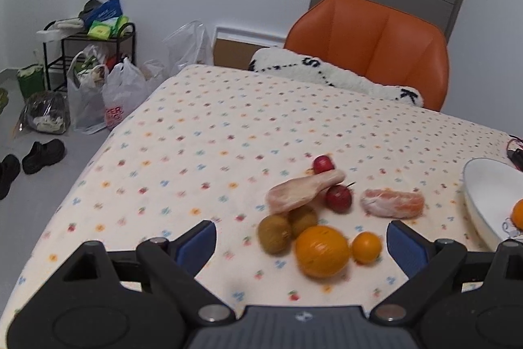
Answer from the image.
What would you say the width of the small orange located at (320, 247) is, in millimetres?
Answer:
37 mm.
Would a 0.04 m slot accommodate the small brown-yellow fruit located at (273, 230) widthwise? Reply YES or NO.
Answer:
YES.
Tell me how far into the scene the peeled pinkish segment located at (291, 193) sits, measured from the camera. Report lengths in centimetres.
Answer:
22 cm.
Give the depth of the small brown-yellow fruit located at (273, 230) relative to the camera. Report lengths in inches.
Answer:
8 in.
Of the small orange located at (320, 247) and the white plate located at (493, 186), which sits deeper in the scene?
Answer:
The white plate.
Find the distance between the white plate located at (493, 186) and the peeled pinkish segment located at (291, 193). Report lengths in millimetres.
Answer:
293 mm.
